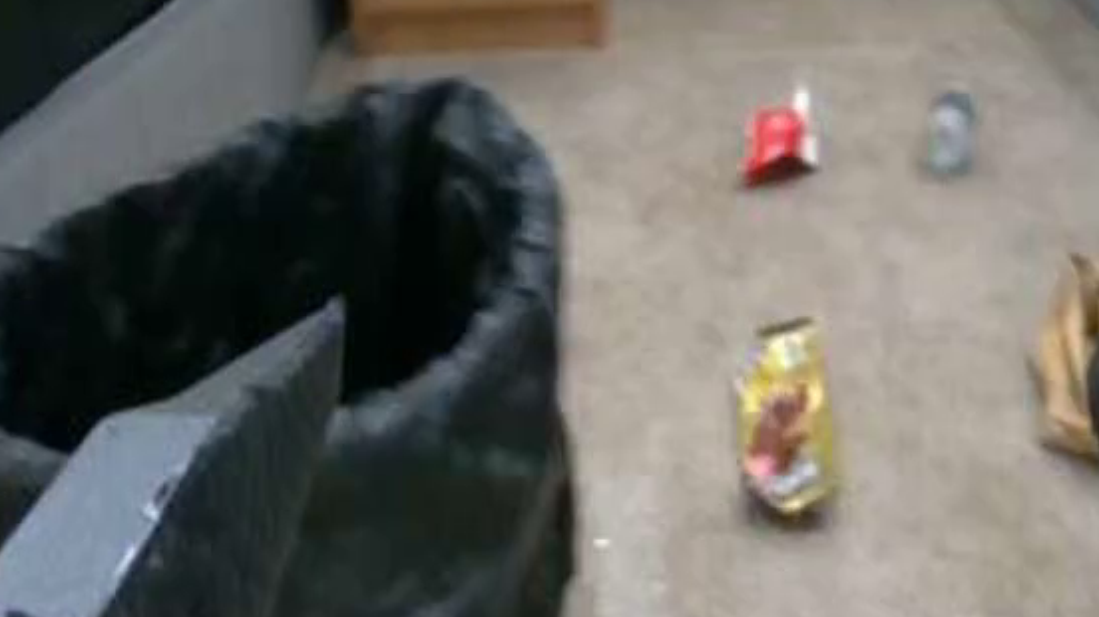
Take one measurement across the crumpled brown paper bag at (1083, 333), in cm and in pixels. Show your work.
True size ≈ 15.2 cm
Edge pixels: (1058, 450), (1098, 265)
Size in pixels = √((1098 - 1058)² + (450 - 265)²) = 189 px
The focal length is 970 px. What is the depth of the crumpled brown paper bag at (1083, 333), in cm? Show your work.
Distance = focal length · true size / size in pixels = 970 · 15.2 / 189 = 78.0 cm
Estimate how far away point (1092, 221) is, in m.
1.060
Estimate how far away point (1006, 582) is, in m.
0.668
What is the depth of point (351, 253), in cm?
53.3
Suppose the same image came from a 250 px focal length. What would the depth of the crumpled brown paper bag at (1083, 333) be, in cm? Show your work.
Distance = focal length · true size / size in pixels = 250 · 15.2 / 189 = 20.1 cm
